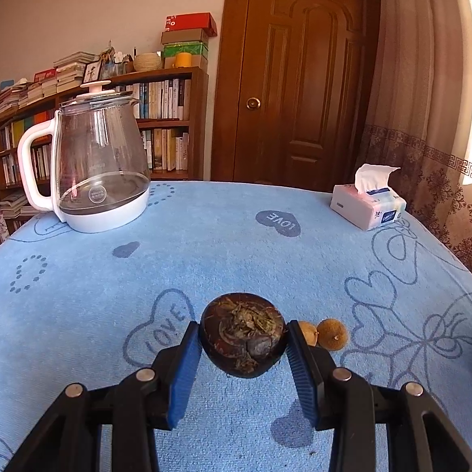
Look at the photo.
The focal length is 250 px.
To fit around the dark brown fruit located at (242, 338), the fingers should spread 3.8 centimeters.
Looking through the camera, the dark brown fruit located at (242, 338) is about 10.4 centimeters away.
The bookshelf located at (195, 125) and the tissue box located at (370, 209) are 98.5 centimeters apart.
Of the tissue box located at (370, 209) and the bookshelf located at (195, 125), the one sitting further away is the bookshelf.
